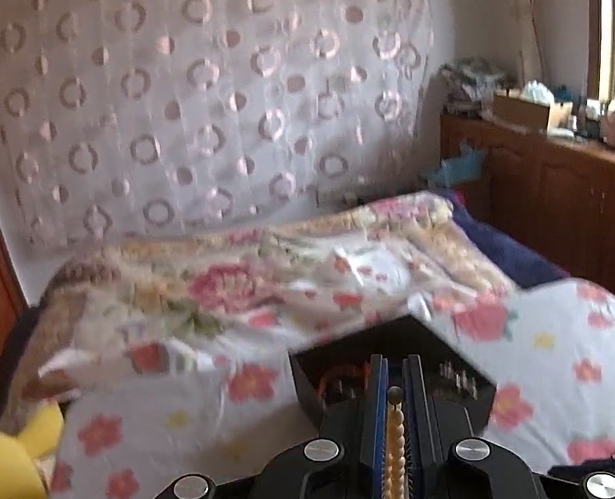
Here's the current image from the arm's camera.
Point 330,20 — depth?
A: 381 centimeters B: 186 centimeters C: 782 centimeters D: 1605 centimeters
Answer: B
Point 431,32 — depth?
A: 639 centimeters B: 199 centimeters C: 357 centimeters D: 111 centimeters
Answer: B
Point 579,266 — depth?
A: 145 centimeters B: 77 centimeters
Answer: A
